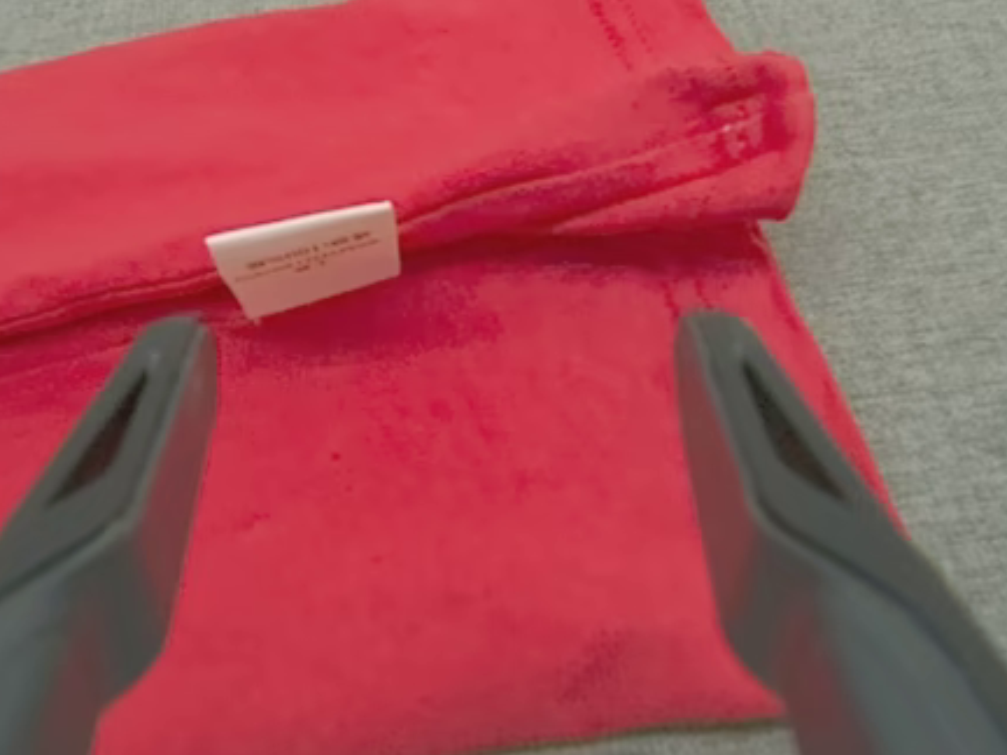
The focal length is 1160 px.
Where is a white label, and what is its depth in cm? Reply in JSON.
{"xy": [304, 257], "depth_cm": 17.0}
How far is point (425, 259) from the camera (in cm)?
19.2
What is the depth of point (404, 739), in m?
0.151
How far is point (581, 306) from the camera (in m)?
0.186
